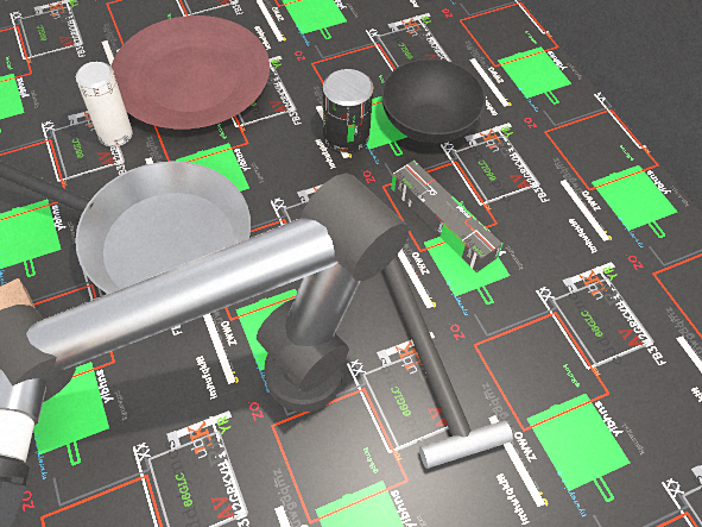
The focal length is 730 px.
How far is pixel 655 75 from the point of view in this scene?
7.669ft

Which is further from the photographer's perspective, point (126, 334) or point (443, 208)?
point (443, 208)

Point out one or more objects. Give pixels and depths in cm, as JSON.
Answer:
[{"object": "can", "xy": [347, 110], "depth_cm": 106.1}, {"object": "box", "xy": [446, 215], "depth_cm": 104.0}, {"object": "bowl", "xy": [432, 100], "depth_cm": 120.2}]

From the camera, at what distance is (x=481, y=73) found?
1.246 meters

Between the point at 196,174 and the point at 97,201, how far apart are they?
0.476ft

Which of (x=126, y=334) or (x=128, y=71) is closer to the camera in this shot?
(x=126, y=334)

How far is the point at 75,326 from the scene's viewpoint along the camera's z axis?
744 mm

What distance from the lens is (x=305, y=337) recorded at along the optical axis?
32.13 inches

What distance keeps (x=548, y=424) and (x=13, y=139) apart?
2.942ft

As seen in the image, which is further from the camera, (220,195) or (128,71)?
(128,71)

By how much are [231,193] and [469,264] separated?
1.166 ft

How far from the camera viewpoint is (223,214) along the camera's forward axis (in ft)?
3.514

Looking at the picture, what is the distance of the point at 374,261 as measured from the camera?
731 millimetres

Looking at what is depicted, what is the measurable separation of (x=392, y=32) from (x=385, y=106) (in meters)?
0.239

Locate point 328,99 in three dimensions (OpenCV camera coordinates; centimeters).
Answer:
(-3.3, -23.7, 106.1)

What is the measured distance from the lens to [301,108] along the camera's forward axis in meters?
1.191

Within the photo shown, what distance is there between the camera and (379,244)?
0.710m

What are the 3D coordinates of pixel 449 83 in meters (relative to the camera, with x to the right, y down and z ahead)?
(0.160, -0.291, 1.195)
